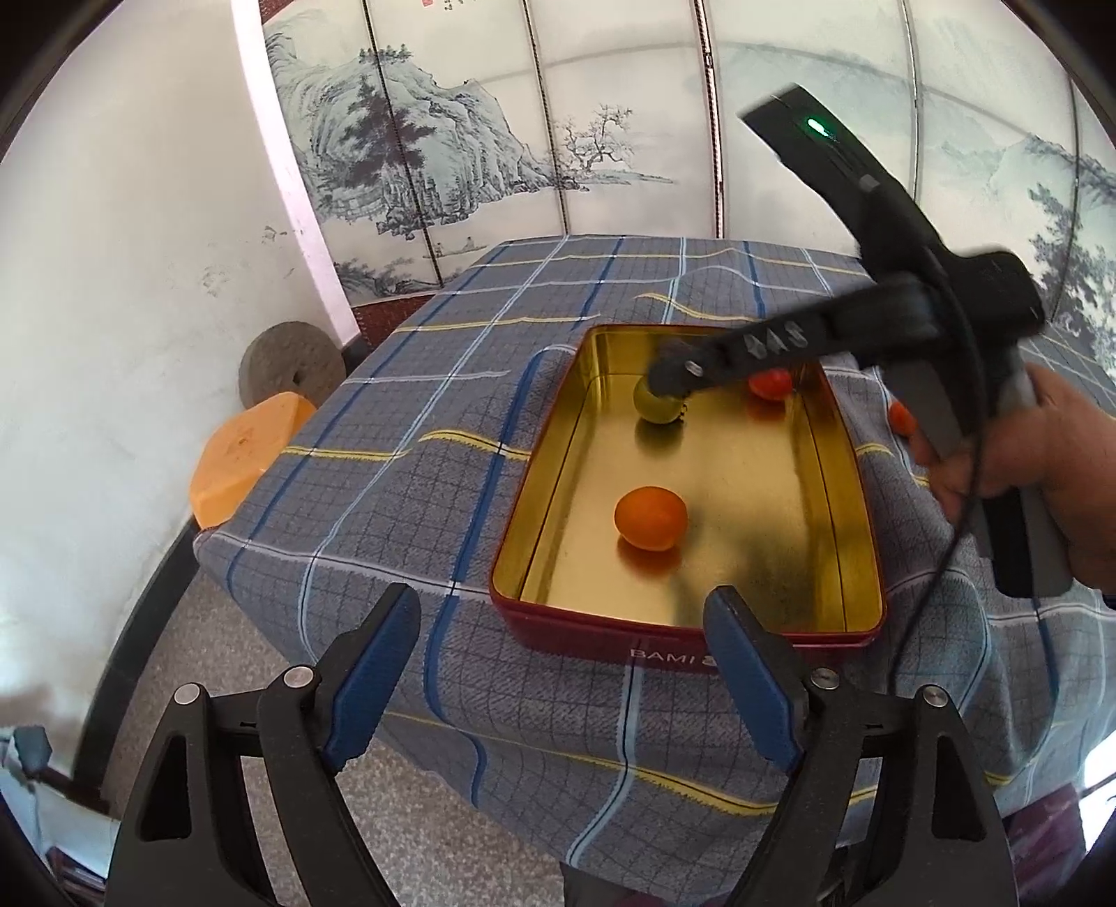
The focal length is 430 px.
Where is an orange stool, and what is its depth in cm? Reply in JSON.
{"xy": [243, 453], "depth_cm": 66.9}
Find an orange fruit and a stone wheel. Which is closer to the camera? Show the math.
Orange fruit: at (651, 520), depth ≈ 21.3 cm
Stone wheel: at (290, 360), depth ≈ 132.6 cm
Depths: 21.3 < 132.6
Answer: orange fruit
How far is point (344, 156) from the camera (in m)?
1.04
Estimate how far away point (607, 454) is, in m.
0.29
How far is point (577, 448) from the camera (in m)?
0.30
